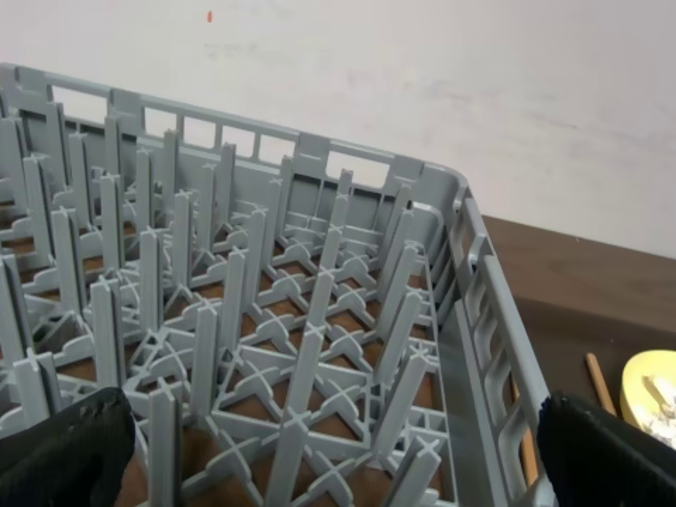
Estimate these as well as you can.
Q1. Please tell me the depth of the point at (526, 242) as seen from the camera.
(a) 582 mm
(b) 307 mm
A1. a

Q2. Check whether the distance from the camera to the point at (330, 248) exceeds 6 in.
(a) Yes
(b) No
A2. a

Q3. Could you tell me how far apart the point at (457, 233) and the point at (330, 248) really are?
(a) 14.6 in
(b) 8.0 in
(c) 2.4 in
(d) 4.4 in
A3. d

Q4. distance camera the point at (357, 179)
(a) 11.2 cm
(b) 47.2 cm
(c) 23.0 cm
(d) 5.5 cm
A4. b

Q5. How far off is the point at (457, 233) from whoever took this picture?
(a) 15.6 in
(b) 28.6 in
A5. a

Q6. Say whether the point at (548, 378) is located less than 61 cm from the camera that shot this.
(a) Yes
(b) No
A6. a

